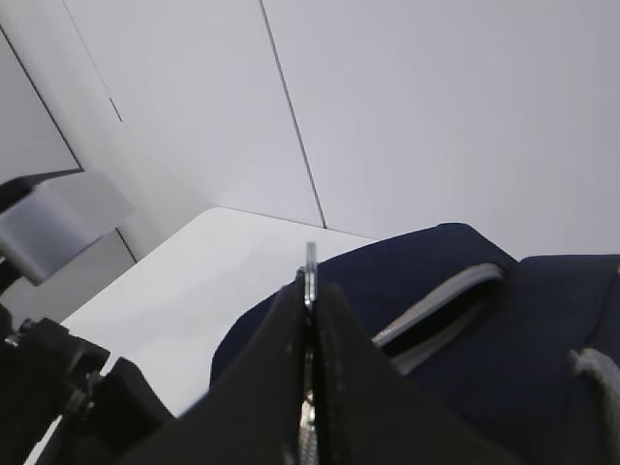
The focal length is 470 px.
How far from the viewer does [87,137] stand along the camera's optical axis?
3.550ft

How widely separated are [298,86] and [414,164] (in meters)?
0.18

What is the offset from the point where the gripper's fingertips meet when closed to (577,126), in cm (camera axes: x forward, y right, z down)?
(30.7, 23.8, -10.4)

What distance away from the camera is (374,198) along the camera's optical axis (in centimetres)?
63.9

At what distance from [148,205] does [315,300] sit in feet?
3.54

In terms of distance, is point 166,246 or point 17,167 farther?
point 17,167

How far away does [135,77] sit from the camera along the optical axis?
32.38 inches

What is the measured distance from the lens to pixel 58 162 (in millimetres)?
1147

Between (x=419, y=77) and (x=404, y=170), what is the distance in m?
0.12

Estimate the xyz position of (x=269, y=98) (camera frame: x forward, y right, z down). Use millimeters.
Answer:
(648, -58, -159)

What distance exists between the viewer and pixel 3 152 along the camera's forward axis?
1043mm

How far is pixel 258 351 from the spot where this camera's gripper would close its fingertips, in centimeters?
3.7

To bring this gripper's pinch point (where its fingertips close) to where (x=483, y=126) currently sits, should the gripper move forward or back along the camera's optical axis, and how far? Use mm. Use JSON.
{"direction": "forward", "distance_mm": 362}

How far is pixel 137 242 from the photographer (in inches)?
51.49

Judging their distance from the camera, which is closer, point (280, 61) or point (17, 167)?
point (280, 61)

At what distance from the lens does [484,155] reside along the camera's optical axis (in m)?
0.50

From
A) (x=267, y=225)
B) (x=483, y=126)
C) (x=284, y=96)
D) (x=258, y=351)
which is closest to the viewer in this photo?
(x=258, y=351)

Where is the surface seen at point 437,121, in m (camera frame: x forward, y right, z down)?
(0.511, 0.134, -0.100)

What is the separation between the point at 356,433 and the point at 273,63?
1.938 ft

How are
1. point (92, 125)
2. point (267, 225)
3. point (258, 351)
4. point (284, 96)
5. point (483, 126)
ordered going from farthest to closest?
point (92, 125), point (267, 225), point (284, 96), point (483, 126), point (258, 351)

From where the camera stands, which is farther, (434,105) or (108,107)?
(108,107)

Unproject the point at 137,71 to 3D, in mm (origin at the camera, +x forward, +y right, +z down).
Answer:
(807, -295, -242)

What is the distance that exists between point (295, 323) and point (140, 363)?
1.846 ft

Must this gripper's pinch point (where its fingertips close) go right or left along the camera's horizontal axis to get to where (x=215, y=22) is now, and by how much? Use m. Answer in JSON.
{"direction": "left", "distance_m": 0.126}

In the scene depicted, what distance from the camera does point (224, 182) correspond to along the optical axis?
0.85 m

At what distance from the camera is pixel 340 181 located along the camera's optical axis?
66.0cm

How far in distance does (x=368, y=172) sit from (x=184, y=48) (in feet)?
1.08
